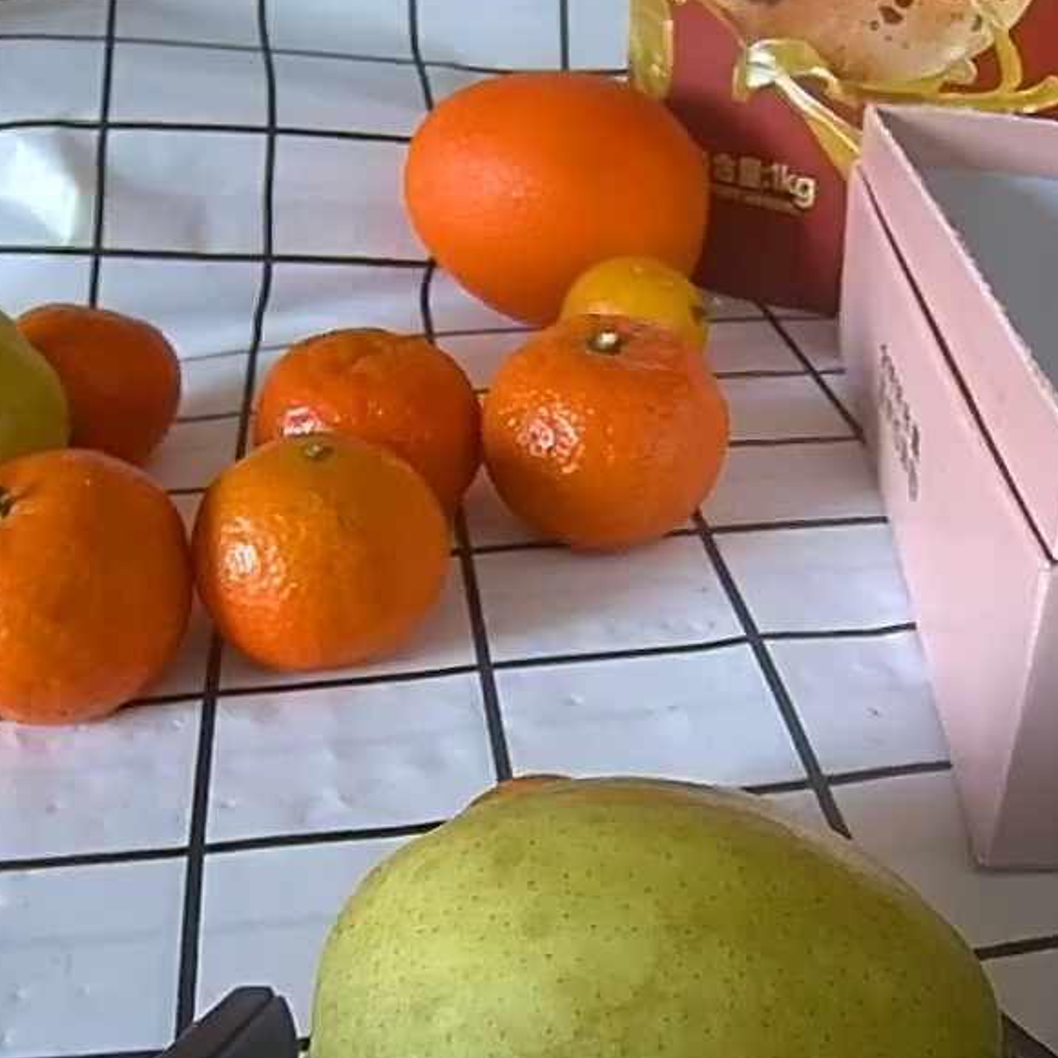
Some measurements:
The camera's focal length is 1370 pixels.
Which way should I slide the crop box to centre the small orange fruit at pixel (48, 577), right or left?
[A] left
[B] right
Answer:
[A]
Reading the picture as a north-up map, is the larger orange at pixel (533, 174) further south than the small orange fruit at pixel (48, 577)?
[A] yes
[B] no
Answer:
[B]
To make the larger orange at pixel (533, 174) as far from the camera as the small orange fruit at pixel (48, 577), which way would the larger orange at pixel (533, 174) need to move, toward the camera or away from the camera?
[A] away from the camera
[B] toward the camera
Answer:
[B]
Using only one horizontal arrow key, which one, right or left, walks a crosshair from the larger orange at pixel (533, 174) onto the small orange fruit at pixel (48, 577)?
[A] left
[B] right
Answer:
[A]
